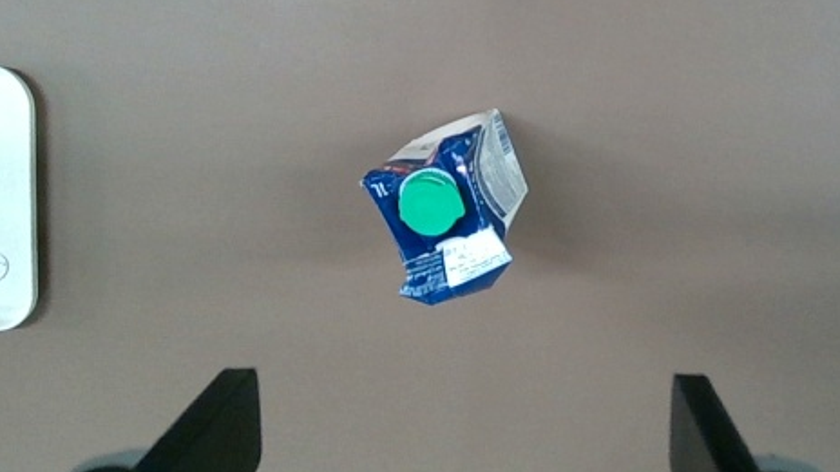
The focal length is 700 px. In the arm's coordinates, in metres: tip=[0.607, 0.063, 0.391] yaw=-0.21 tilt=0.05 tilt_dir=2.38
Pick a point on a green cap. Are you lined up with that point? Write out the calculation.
Green cap: pixel (431, 207)
Going straight down, the gripper lands at: (523, 170)
Gap right in the image: about -0.041 m
Gap up in the image: about 0.008 m, after correcting for the viewing angle (in raw pixels, the point is below the landing spot)
Image right, in the arm's axes = (cos(yaw), sin(yaw)) = (cos(-0.21), sin(-0.21)) = (0.978, -0.208)
Image up, in the arm's axes = (-sin(yaw), cos(yaw)) = (0.208, 0.978)
Move = gap right * image right + gap up * image up = -0.041 * (0.978, -0.208) + 0.008 * (0.208, 0.978) = (-0.038, 0.016) m
Goal = tip + move = (0.607, 0.063) + (-0.038, 0.016) = (0.569, 0.079) m
Length of the move = sqrt((-0.038)^2 + 0.016^2) = 0.041 m
Lined up (within 0.02 m)? 0.041 >= 0.02, so no
